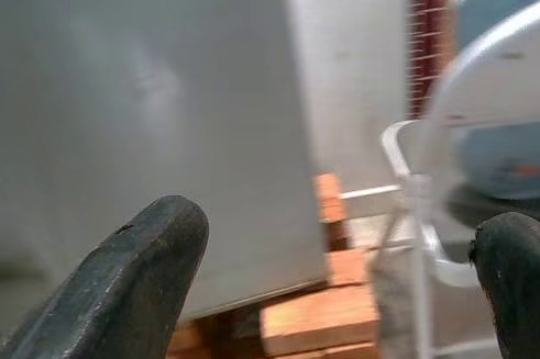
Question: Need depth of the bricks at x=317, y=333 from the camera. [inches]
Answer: 31.8 in.

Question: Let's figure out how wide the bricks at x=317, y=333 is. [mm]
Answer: Approximately 101 mm.

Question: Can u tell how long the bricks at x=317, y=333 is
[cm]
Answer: close to 21.1 cm

